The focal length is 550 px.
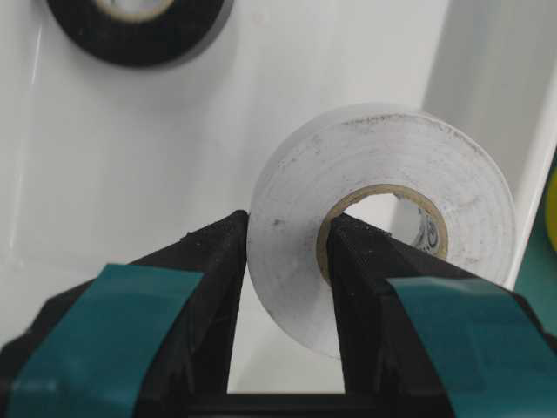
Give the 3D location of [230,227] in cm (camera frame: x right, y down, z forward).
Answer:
(-0.9, 0.5, 13.4)

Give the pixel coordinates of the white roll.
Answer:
[373, 219]

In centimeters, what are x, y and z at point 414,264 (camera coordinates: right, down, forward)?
(2.7, 1.1, 10.1)

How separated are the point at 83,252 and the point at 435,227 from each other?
0.141 meters

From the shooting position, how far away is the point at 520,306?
0.080m

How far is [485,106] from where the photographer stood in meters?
0.204

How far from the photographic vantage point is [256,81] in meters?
0.212

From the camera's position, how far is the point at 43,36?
0.682ft

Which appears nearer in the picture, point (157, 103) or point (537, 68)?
point (537, 68)

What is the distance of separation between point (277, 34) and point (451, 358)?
0.164 meters

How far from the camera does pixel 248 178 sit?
21.8 centimetres

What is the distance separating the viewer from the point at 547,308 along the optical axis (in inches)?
8.75

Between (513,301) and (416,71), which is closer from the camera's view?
(513,301)

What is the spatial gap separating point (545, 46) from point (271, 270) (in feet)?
0.388

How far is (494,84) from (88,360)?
180 mm

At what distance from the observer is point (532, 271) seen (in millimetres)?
220

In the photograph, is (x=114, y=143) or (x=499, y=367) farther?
(x=114, y=143)

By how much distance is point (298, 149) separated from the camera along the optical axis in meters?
0.146
